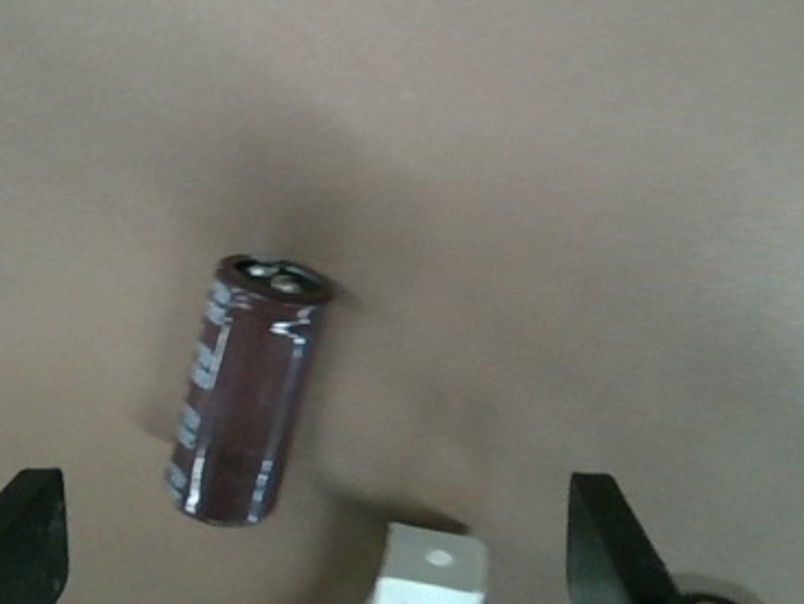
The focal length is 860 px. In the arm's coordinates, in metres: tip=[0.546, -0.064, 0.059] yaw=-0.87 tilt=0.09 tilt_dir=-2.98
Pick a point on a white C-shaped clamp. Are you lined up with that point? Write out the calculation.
White C-shaped clamp: at (421, 585)
Where the gripper would land: (343, 389)
Offset right in the picture ~ 0.020 m
Offset up in the picture ~ -0.041 m
Picture right, in the arm's axes = (cos(yaw), sin(yaw)) = (cos(-0.87), sin(-0.87)) = (0.645, -0.764)
Picture up, in the arm's axes = (-sin(yaw), cos(yaw)) = (0.764, 0.645)
Move = offset right * picture right + offset up * picture up = 0.020 * (0.645, -0.764) + (-0.041) * (0.764, 0.645) = (-0.018, -0.042) m
Target = tip + move = (0.546, -0.064) + (-0.018, -0.042) = (0.528, -0.106) m
Distance to move = sqrt((-0.018)**2 + (-0.042)**2) = 0.046 m
Lined up (within 0.02 m)? 0.046 >= 0.02, so no
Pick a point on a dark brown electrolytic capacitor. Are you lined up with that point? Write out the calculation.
Dark brown electrolytic capacitor: at (247, 386)
Where the gripper would land: (343, 389)
Offset right in the picture ~ -0.020 m
Offset up in the picture ~ 0.010 m
Picture right, in the arm's axes = (cos(yaw), sin(yaw)) = (cos(-0.87), sin(-0.87)) = (0.645, -0.764)
Picture up, in the arm's axes = (-sin(yaw), cos(yaw)) = (0.764, 0.645)
Move = offset right * picture right + offset up * picture up = -0.020 * (0.645, -0.764) + 0.010 * (0.764, 0.645) = (-0.005, 0.022) m
Target = tip + move = (0.546, -0.064) + (-0.005, 0.022) = (0.541, -0.042) m
Distance to move = sqrt((-0.005)**2 + 0.022**2) = 0.023 m
Lined up (within 0.02 m)? 0.023 >= 0.02, so no
